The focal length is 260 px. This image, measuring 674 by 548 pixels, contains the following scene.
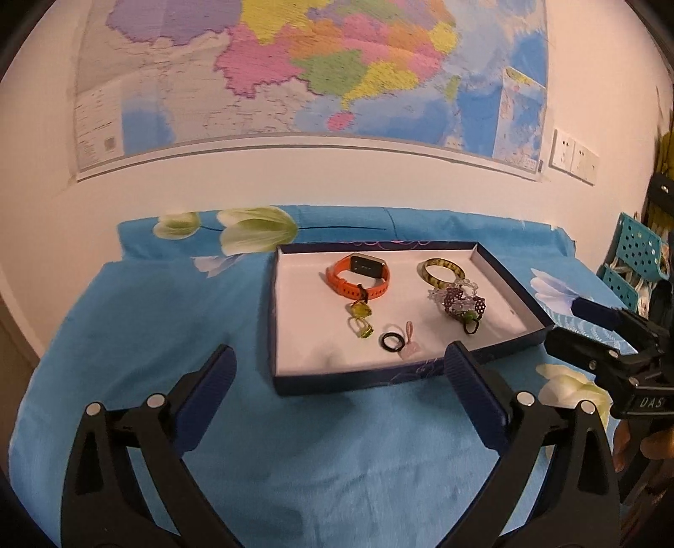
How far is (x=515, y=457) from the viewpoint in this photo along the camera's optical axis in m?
0.04

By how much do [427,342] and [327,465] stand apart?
15.0 cm

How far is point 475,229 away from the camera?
426 millimetres

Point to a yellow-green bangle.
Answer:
(443, 270)

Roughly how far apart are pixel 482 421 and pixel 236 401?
174 millimetres

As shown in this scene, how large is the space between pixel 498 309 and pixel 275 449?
0.29 m

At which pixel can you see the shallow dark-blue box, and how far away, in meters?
[274,321], 0.219 meters

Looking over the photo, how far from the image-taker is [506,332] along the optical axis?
24.9cm

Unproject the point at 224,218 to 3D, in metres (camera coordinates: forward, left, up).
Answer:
(0.364, 0.175, 0.080)

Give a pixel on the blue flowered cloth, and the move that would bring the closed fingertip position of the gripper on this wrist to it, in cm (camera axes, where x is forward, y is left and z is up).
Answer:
(148, 321), offset (9.1, 20.7, -1.9)

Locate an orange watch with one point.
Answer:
(359,277)

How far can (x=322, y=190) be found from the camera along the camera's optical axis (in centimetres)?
38.3

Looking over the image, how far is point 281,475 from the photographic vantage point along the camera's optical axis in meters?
0.13

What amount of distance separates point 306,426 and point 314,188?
32.3 centimetres

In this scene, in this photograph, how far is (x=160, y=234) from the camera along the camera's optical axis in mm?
349

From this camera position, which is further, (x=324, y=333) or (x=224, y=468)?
(x=324, y=333)

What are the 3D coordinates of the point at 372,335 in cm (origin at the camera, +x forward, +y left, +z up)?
(24.2, -3.2, -6.1)

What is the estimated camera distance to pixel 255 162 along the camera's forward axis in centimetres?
34.4

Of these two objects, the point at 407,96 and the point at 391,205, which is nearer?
the point at 407,96

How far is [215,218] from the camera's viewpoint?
0.36 metres

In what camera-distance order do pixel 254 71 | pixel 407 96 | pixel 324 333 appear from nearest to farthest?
pixel 324 333
pixel 254 71
pixel 407 96
